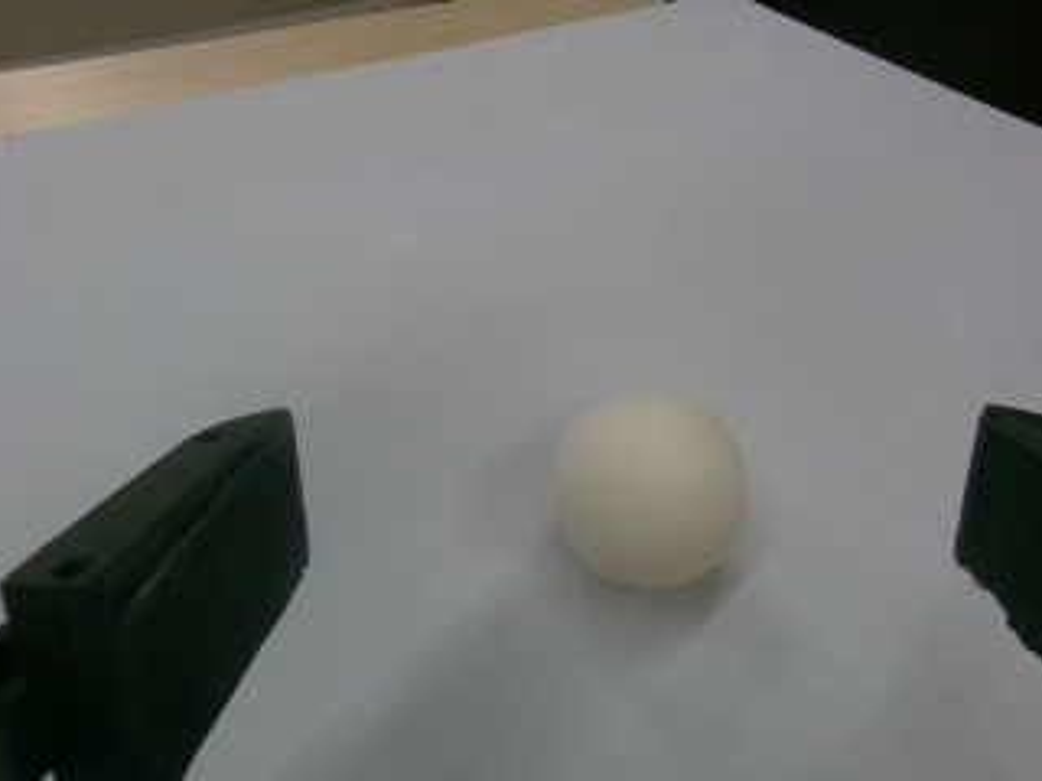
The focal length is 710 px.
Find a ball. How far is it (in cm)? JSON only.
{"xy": [646, 489], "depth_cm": 12.9}
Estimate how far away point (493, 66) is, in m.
0.324
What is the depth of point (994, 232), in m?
0.278
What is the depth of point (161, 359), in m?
0.179
